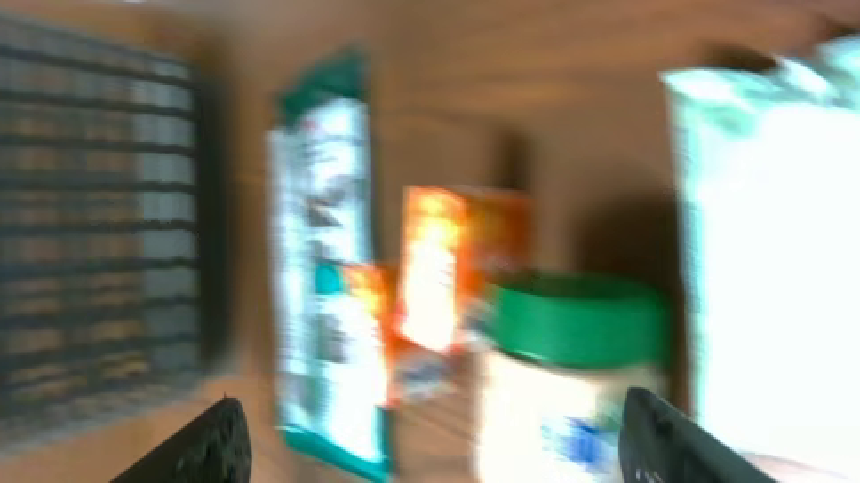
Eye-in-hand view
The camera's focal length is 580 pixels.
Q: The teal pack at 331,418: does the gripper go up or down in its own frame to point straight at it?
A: down
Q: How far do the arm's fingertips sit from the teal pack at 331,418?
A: ~34.6 cm
